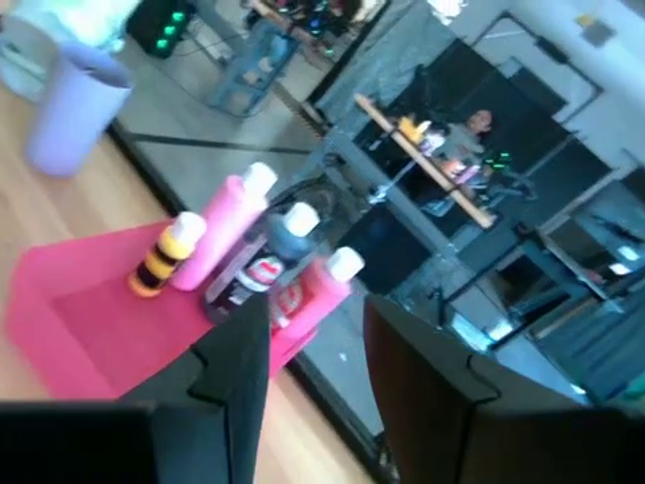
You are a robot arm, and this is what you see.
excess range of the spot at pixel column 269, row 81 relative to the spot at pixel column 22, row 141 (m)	3.28
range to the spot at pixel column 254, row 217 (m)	0.43
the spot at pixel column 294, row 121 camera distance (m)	4.76
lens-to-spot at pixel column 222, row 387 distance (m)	0.06
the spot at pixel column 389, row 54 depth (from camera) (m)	4.37
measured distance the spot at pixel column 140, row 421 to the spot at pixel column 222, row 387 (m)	0.03
